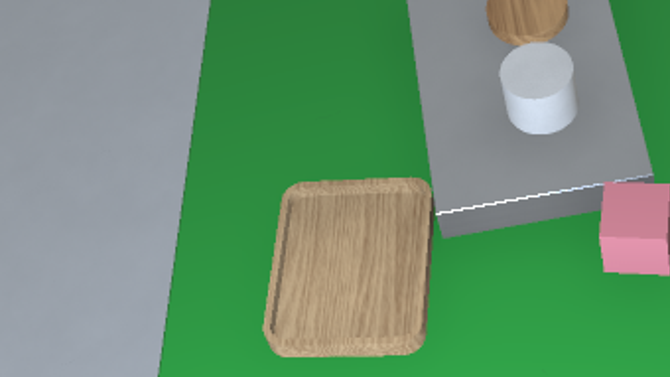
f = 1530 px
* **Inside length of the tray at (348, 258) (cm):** 11.1 cm
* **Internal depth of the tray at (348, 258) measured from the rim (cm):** 1.0 cm
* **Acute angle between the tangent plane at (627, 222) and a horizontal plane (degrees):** 0°
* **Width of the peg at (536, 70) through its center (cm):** 4.6 cm
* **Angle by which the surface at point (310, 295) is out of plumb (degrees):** 90°
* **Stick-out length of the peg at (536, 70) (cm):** 3.6 cm
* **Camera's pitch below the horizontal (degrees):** 53°
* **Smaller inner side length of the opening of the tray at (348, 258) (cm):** 9.0 cm
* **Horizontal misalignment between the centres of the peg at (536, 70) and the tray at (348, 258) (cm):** 15.8 cm
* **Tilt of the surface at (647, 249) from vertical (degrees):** 0°
